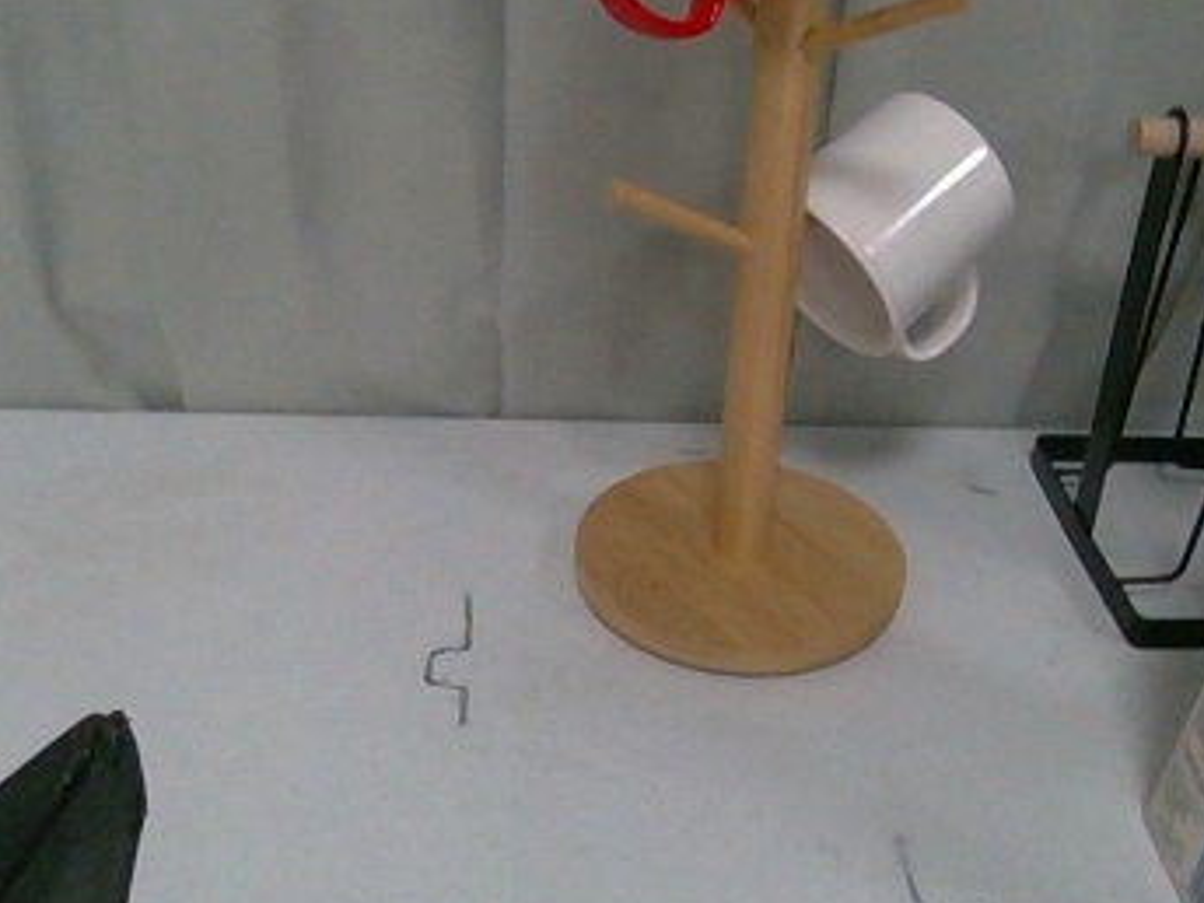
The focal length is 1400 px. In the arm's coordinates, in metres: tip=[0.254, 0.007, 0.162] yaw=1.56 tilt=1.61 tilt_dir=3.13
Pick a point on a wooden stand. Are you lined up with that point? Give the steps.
Wooden stand: at (740, 568)
Spot straight below the gripper: below the picture
Gap right in the picture ~ 0.070 m
Gap up in the picture ~ 0.362 m
Picture right, in the arm's axes = (cos(yaw), sin(yaw)) = (cos(1.56), sin(1.56)) = (0.011, 1.000)
Picture up, in the arm's axes = (-sin(yaw), cos(yaw)) = (-1.000, 0.011)
Move = gap right * picture right + gap up * picture up = 0.070 * (0.011, 1.000) + 0.362 * (-1.000, 0.011) = (-0.361, 0.074) m
New position = tip + move = (0.254, 0.007) + (-0.361, 0.074) = (-0.107, 0.081) m
Length of the move = sqrt((-0.361)**2 + 0.074**2) = 0.369 m
Lined up (within 0.02 m)? 0.369 >= 0.02, so no
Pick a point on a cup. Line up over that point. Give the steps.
Cup: at (911, 194)
Spot straight below the gripper: below the picture
Gap right in the picture ~ 0.114 m
Gap up in the picture ~ 0.370 m
Picture right, in the arm's axes = (cos(yaw), sin(yaw)) = (cos(1.56), sin(1.56)) = (0.011, 1.000)
Picture up, in the arm's axes = (-sin(yaw), cos(yaw)) = (-1.000, 0.011)
Move = gap right * picture right + gap up * picture up = 0.114 * (0.011, 1.000) + 0.370 * (-1.000, 0.011) = (-0.369, 0.118) m
New position = tip + move = (0.254, 0.007) + (-0.369, 0.118) = (-0.115, 0.125) m
Length of the move = sqrt((-0.369)**2 + 0.118**2) = 0.387 m
Lined up before moving (within 0.02 m)? 0.387 >= 0.02, so no
